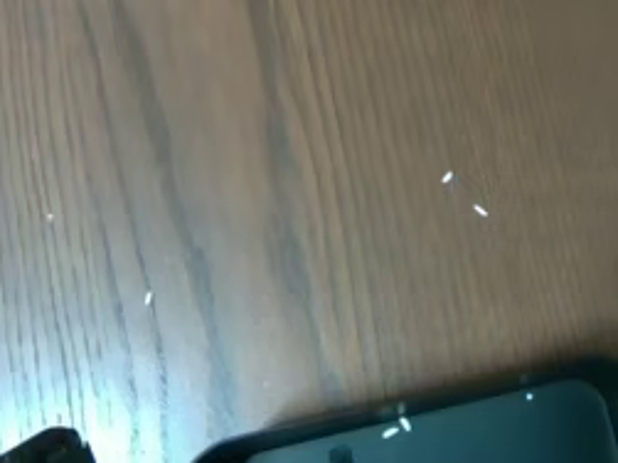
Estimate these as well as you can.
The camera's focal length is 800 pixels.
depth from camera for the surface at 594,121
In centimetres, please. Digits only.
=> 35.4
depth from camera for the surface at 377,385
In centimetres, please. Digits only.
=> 34.3
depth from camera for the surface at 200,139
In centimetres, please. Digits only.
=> 36.7
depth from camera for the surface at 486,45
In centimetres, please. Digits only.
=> 36.4
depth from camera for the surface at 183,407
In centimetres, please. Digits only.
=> 34.8
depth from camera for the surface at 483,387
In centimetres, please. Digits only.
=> 33.8
